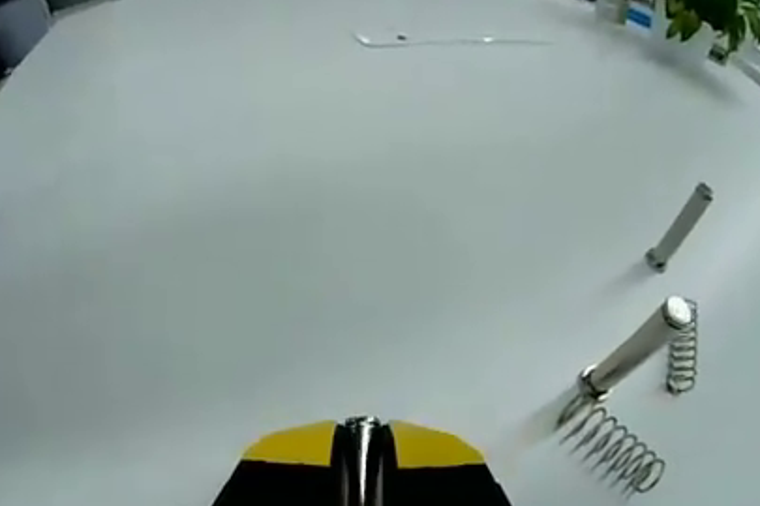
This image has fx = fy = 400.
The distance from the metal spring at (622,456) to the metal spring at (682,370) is 6.3 cm.
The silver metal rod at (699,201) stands 5.7 cm high.
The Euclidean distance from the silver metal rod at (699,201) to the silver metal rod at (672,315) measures 10.5 cm.
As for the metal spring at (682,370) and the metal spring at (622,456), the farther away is the metal spring at (682,370).
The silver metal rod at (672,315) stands 5.9 cm high.
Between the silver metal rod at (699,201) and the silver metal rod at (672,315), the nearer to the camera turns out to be the silver metal rod at (672,315).
